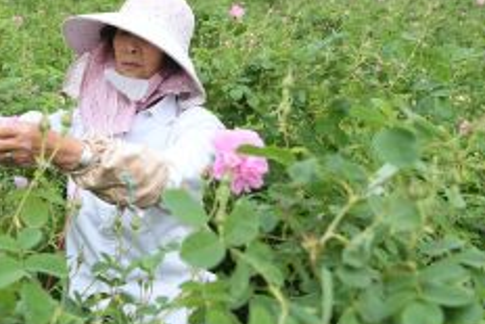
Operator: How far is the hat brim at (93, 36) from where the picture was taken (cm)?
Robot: about 260.6 centimetres
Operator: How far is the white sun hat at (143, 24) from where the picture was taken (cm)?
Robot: about 241.6 centimetres
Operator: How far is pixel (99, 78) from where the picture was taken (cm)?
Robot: about 255.9 centimetres
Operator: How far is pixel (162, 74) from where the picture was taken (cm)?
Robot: about 251.8 centimetres
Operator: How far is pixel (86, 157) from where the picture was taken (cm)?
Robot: about 198.9 centimetres
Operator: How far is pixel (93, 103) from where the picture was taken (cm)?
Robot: about 251.8 centimetres
